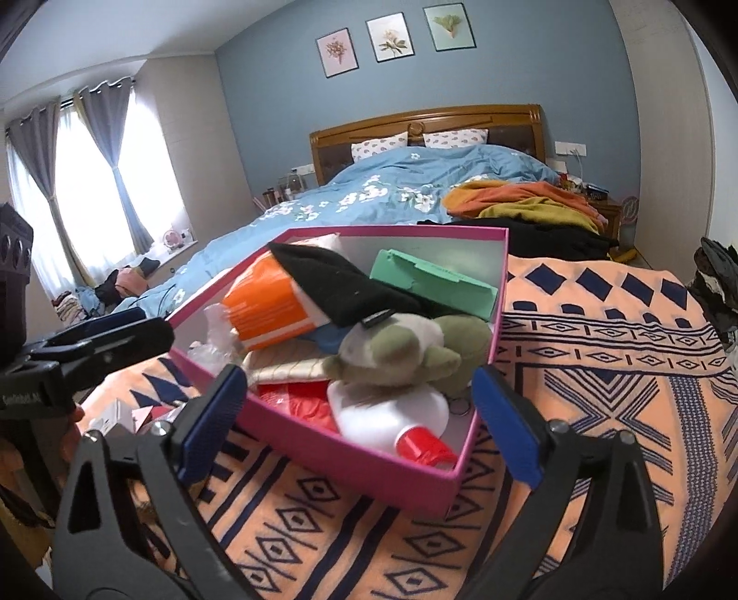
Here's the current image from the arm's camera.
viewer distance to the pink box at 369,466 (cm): 11.5
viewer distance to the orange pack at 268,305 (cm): 25.8
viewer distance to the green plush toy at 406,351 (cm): 15.1
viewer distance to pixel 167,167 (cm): 195.3
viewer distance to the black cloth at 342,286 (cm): 18.9
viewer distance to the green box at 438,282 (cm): 21.7
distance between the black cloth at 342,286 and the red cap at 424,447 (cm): 11.3
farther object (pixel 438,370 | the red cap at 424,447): pixel 438,370
